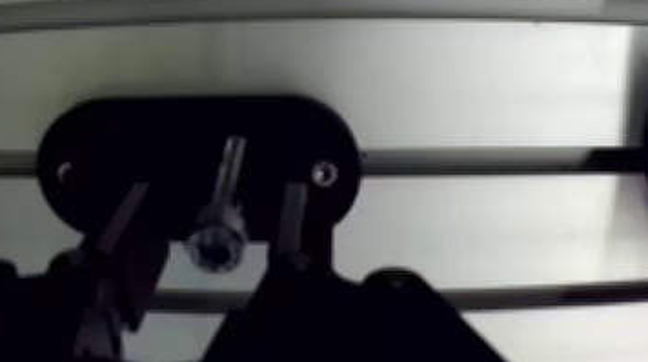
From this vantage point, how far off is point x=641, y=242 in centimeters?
It's about 23 centimeters away.
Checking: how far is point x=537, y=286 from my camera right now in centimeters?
23 centimeters.
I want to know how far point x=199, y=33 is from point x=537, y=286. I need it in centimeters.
The distance is about 14 centimeters.
